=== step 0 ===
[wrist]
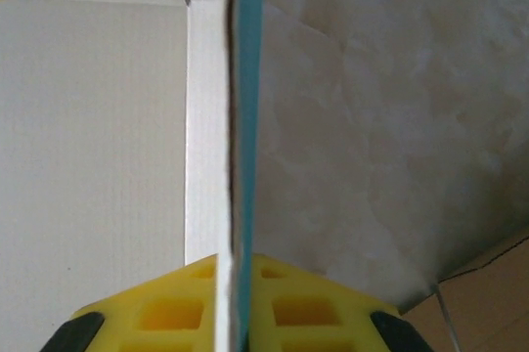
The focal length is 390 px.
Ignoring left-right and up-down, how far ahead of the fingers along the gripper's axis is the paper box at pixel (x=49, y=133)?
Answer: Approx. 4.1 inches.
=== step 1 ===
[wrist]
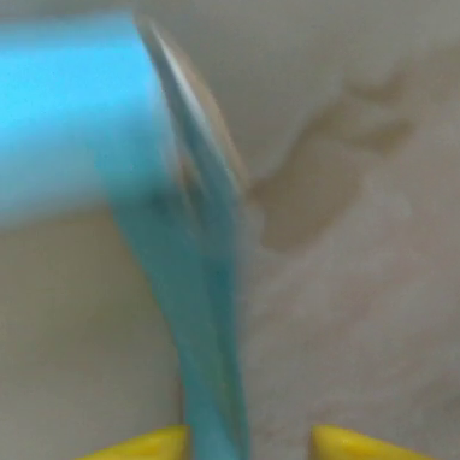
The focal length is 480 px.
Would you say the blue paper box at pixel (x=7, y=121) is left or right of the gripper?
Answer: Left.
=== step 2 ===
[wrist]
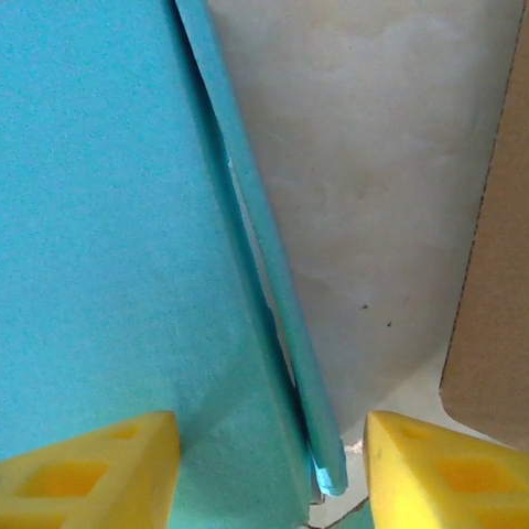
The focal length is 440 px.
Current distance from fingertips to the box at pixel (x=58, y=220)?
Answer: Approx. 3.0 inches.
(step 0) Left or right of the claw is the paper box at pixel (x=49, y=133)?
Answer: Left.
